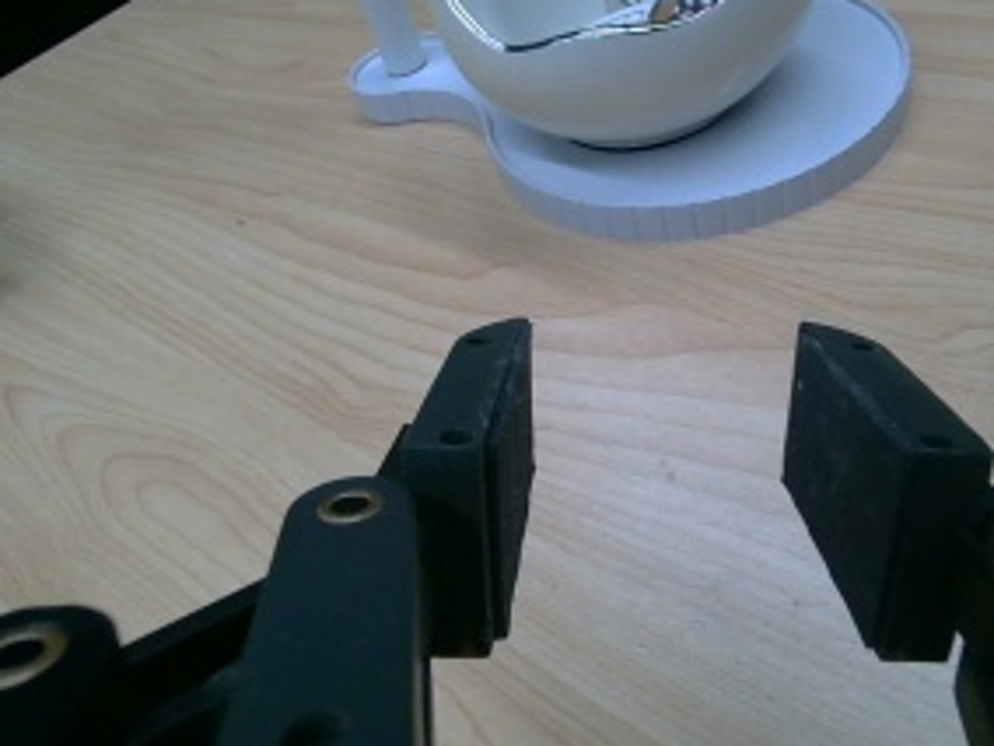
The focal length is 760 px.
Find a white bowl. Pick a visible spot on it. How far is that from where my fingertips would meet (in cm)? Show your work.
Where the fingertips would meet: at (660, 401), depth ≈ 11.2 cm
White bowl: at (631, 43), depth ≈ 22.2 cm
Forward = object depth - fingertip depth = 22.2 - 11.2 = 11.0 cm
Right of the fingertips ≈ 0.0 cm
Down from the fingertips ≈ -9.8 cm
Straight-line distance = √(forward² + right² + down²) = √(11.0² + 0.0² + (-9.8)²) = 14.7 cm
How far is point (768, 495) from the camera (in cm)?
19.3
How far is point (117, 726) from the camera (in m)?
0.056
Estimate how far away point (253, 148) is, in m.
0.372
